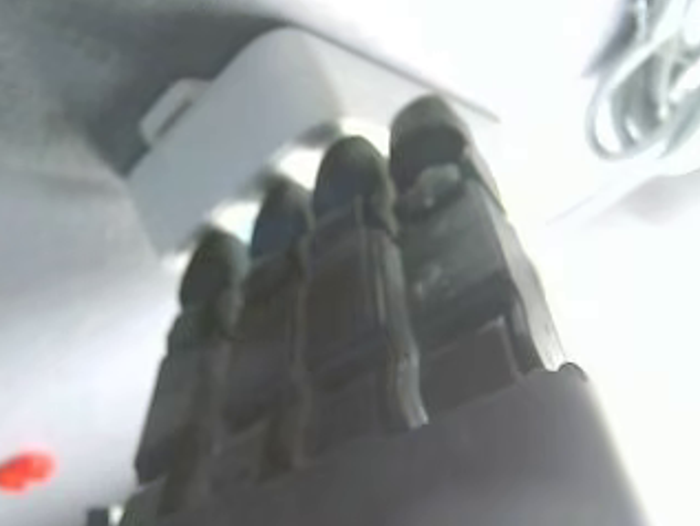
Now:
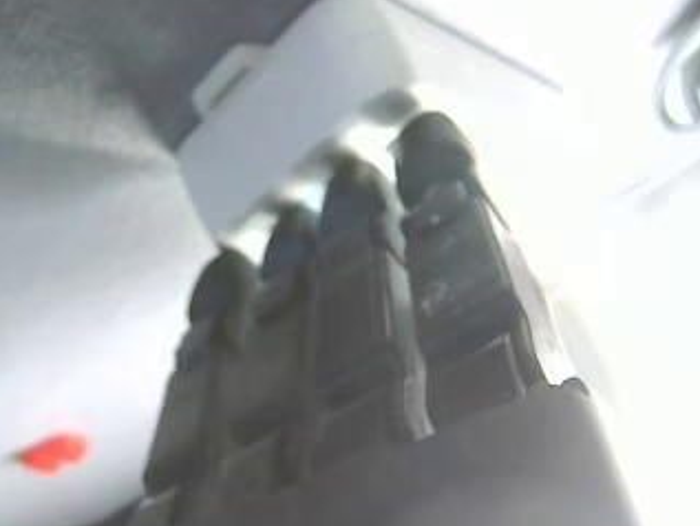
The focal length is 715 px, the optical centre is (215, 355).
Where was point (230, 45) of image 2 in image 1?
[173, 80]
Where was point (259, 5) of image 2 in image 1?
[198, 44]
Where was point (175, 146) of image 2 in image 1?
[125, 172]
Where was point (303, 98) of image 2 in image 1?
[240, 127]
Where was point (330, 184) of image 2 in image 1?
[264, 205]
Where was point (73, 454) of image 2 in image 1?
[39, 472]
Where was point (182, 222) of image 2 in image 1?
[135, 243]
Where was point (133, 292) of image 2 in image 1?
[93, 311]
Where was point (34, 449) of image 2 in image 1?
out of view
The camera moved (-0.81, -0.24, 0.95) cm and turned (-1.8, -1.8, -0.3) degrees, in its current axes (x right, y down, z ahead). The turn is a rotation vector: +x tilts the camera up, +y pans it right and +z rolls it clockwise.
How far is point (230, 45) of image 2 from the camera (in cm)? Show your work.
In image 1: (173, 80)
Lens distortion: small
Corrected for the turn = (173, 80) rotated by (1.8, 1.8, 0.3) degrees = (197, 54)
Shift in x = 197 - 230 = -33 px
Pixels from centre = 197 - 215 = -18 px
Depth = (focal length * move right - pixels from centre * move ahead) / shift = (715 * (-0.81) - (-18) * 0.95) / (-33) = (-579.15 - (-17.1)) / (-33) = -562.05 / (-33) = 17.0 cm
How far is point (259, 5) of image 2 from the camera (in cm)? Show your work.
In image 1: (198, 44)
Lens distortion: small
Corrected for the turn = (198, 44) rotated by (1.8, 1.8, 0.3) degrees = (222, 17)
Shift in x = 222 - 259 = -37 px
Pixels from centre = 222 - 215 = 7 px
Depth = (focal length * move right - pixels from centre * move ahead) / shift = (715 * (-0.81) - 7 * 0.95) / (-37) = (-579.15 - 6.65) / (-37) = -585.8 / (-37) = 15.8 cm
